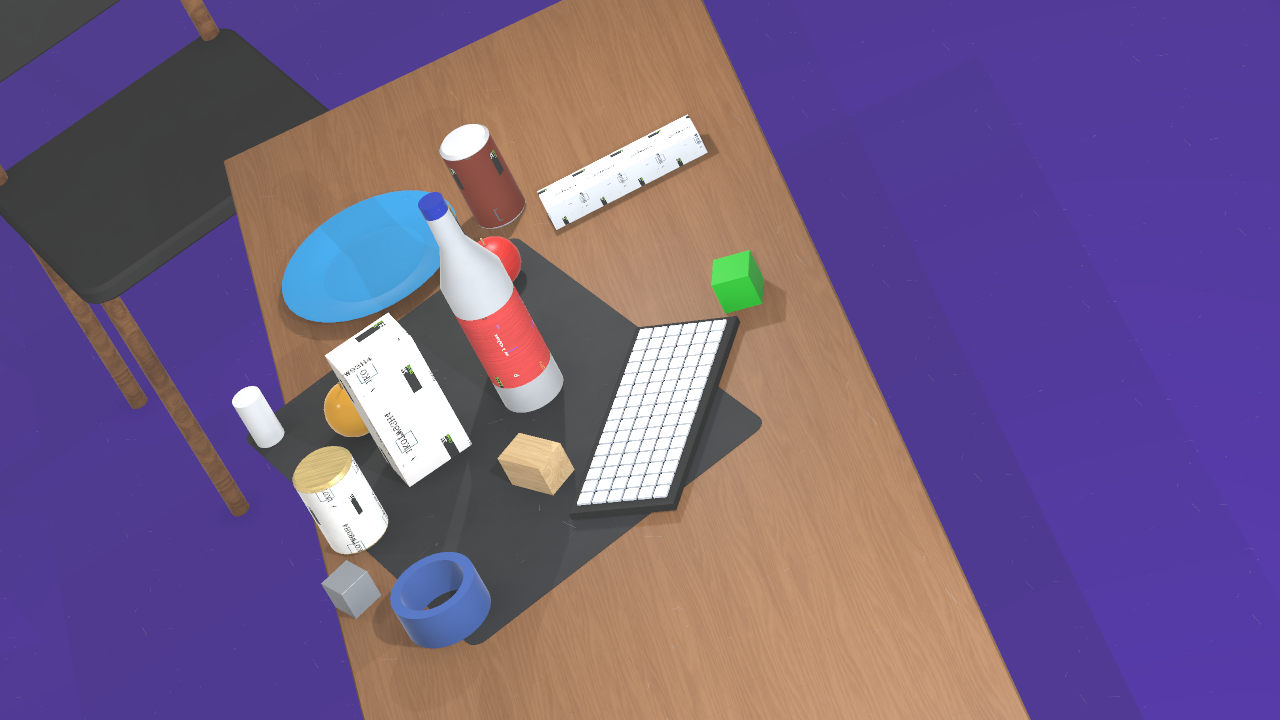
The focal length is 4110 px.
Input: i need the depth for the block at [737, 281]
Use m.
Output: Roughly 4.74 metres.
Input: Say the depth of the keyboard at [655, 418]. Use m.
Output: Roughly 4.66 metres.
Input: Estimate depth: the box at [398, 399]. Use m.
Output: Roughly 4.70 metres.
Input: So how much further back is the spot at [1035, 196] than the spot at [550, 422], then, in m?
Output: Roughly 1.06 metres.
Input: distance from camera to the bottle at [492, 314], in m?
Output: Roughly 4.69 metres.
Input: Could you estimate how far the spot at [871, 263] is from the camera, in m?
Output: Roughly 5.84 metres.
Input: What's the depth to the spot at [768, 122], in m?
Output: Roughly 6.19 metres.
